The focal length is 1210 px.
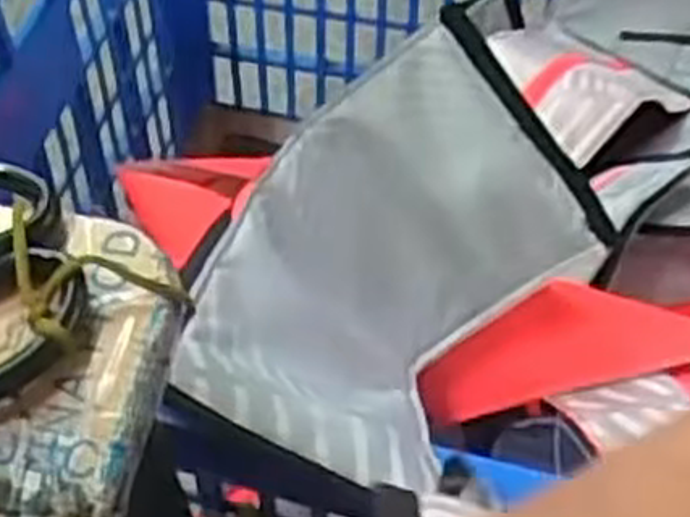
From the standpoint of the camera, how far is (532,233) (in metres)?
0.582

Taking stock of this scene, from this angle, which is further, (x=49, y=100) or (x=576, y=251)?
(x=49, y=100)

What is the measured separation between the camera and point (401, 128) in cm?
57.1

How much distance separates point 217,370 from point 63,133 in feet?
1.782

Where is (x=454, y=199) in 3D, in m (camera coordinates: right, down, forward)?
(0.051, -0.028, 0.572)

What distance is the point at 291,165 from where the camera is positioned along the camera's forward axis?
1.815 feet

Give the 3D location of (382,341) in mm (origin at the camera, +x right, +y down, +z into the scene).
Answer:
(17, 40, 581)

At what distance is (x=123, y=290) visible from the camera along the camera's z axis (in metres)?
0.386

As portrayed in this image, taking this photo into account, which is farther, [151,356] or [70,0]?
[70,0]

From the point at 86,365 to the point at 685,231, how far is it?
527mm

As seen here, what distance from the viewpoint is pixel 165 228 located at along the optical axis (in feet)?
2.916

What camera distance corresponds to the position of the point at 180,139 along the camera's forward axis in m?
1.189

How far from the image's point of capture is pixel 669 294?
831 millimetres

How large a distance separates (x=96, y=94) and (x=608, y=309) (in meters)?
0.548

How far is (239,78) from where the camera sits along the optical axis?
4.208ft

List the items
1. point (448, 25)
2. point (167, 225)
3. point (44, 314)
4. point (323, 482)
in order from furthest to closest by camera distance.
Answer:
point (167, 225) > point (448, 25) > point (323, 482) > point (44, 314)

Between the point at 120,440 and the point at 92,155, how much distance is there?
698 mm

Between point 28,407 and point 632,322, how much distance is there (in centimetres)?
35.0

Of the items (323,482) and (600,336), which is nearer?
(323,482)

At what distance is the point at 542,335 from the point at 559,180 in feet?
0.272

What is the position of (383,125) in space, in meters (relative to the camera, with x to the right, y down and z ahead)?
(0.018, -0.062, 0.571)

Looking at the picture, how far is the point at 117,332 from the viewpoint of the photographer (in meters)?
0.378

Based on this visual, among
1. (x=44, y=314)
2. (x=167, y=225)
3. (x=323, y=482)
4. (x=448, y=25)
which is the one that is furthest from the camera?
(x=167, y=225)
